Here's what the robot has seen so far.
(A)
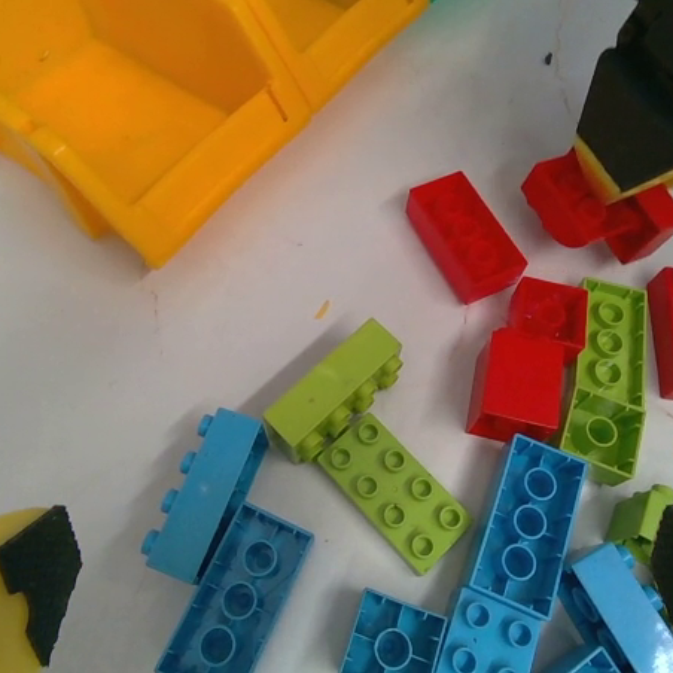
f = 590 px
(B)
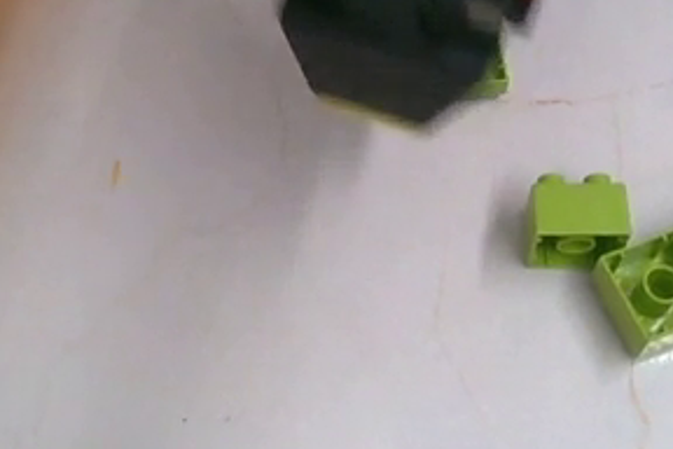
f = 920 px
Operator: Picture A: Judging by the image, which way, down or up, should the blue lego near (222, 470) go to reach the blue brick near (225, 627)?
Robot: down
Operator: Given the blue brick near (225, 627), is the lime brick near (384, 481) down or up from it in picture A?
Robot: up
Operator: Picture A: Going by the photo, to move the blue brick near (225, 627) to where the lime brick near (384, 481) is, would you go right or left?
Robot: right
